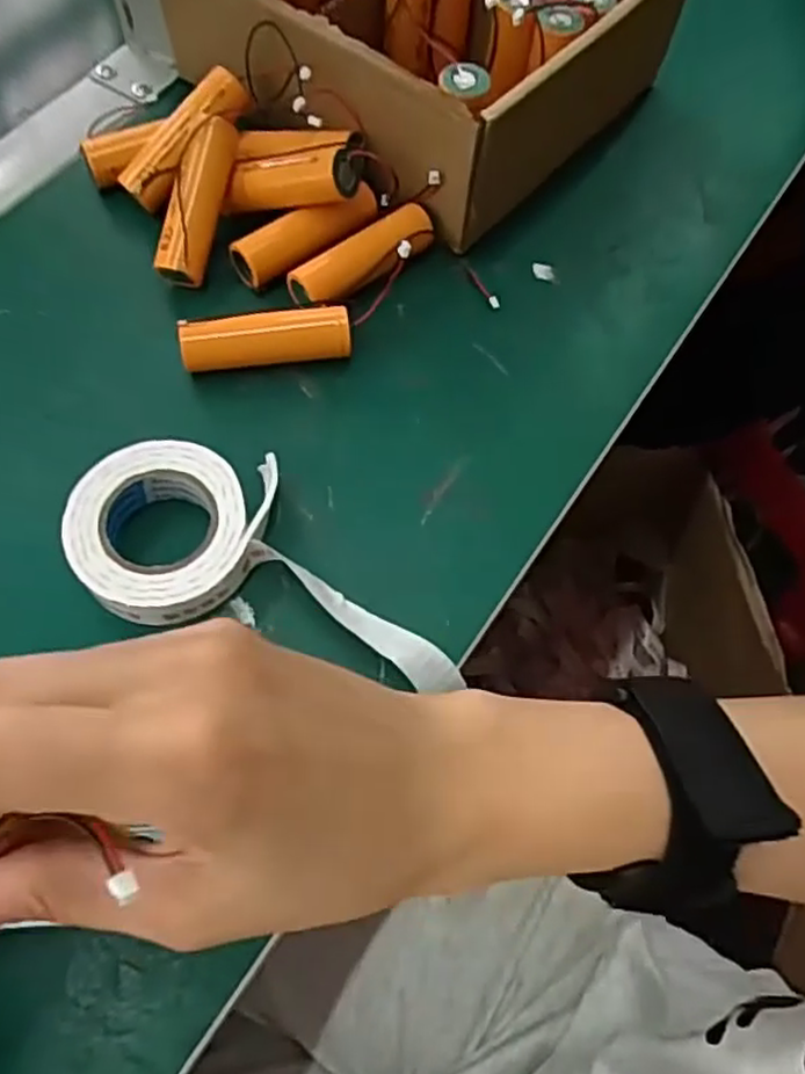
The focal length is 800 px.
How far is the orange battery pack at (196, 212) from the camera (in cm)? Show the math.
Opposite edges: (218, 116), (173, 280)
Real span ≈ 7.6 cm
Span in pixels = √((218 - 173)² + (280 - 116)²) = 170 px
Depth = focal length × real span / span in pixels = 800 × 7.6 / 170 = 35.8 cm
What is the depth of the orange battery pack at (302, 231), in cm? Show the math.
Opposite edges: (236, 272), (374, 195)
Real span ≈ 7.3 cm
Span in pixels = √((374 - 236)² + (272 - 195)²) = 158 px
Depth = focal length × real span / span in pixels = 800 × 7.3 / 158 = 37.0 cm
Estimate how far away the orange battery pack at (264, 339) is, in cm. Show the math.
Opposite edges: (179, 349), (351, 330)
Real span ≈ 7.3 cm
Span in pixels = √((351 - 179)² + (349 - 330)²) = 173 px
Depth = focal length × real span / span in pixels = 800 × 7.3 / 173 = 33.8 cm
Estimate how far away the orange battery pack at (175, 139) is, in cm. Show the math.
Opposite edges: (238, 78), (134, 198)
Real span ≈ 7.3 cm
Span in pixels = √((238 - 134)² + (198 - 78)²) = 159 px
Depth = focal length × real span / span in pixels = 800 × 7.3 / 159 = 36.7 cm
